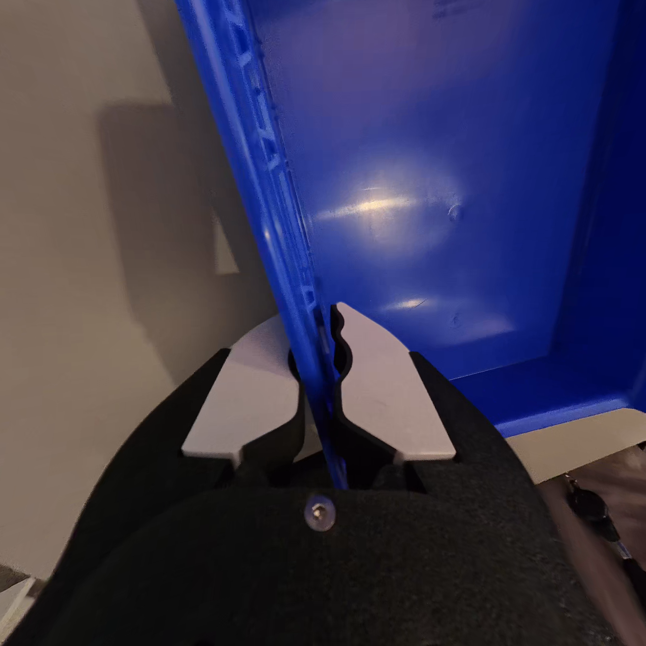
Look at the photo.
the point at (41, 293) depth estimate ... 15.7 centimeters
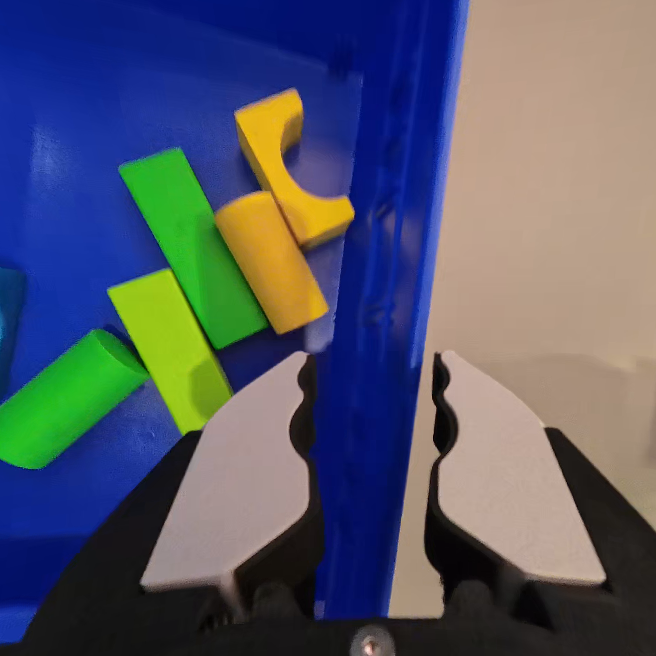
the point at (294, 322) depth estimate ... 19.2 centimeters
